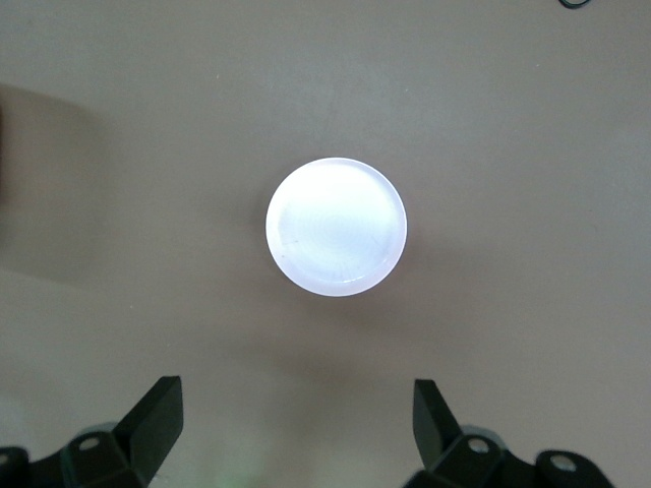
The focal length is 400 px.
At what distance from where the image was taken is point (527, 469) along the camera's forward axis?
0.334 ft

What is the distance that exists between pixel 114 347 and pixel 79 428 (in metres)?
0.169

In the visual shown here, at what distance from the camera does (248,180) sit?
1.745 ft

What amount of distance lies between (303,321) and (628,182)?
47.0 centimetres

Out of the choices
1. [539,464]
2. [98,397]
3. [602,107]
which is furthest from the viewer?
[98,397]

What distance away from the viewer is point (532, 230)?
524 millimetres

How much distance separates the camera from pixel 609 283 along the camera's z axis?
534 mm

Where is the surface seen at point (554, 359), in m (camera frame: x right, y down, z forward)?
(0.328, 0.165, 0.564)

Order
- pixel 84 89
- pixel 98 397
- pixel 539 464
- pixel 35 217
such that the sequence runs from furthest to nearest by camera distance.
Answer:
pixel 98 397 → pixel 35 217 → pixel 84 89 → pixel 539 464

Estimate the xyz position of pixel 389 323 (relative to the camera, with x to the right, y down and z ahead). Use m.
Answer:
(0.088, 0.113, 0.567)

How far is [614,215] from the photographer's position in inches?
20.20

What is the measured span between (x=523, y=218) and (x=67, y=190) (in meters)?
0.629

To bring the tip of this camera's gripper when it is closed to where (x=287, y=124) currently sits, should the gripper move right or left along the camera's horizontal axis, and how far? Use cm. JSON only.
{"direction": "left", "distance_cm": 4.2}

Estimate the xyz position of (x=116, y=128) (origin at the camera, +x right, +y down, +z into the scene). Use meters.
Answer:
(-0.285, -0.158, 0.526)

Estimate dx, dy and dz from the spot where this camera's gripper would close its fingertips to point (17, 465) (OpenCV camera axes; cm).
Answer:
(-6.7, -0.4, -6.5)

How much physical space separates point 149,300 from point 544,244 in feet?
1.857

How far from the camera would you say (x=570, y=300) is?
0.543 metres

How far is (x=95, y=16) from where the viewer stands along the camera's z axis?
1.628 ft

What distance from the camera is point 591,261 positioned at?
0.529 metres

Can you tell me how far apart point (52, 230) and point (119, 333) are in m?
0.179

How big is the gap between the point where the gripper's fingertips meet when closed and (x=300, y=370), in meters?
0.448

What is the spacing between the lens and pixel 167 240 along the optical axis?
0.558 m

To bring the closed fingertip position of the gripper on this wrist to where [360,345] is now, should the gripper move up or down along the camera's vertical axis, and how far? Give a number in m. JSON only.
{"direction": "down", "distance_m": 0.086}

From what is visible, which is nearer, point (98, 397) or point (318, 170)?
point (318, 170)

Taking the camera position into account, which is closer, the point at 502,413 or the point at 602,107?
the point at 602,107

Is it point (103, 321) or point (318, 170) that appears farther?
point (103, 321)

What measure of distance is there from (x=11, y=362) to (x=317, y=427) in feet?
1.624
